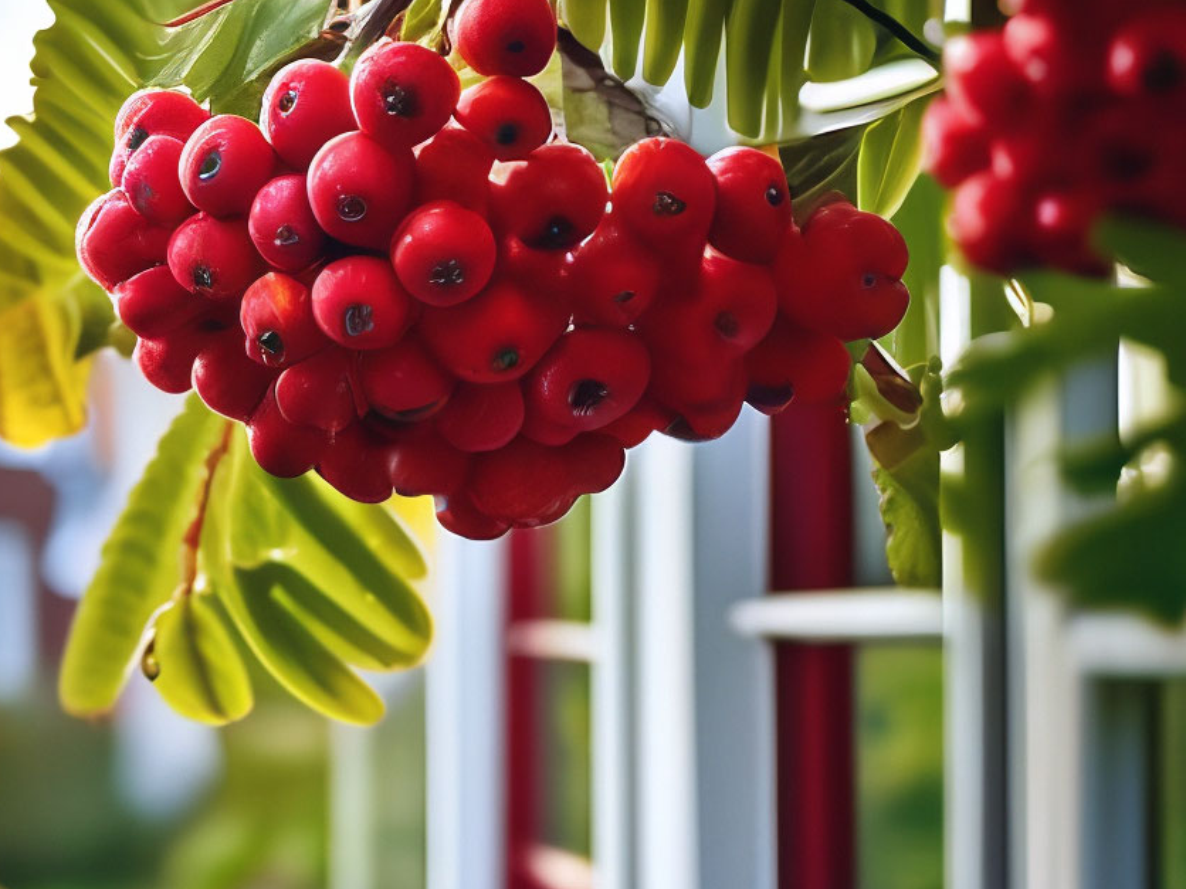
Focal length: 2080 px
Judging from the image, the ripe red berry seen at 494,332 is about 0.013m long.
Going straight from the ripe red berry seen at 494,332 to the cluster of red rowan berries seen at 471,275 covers 0.006m.
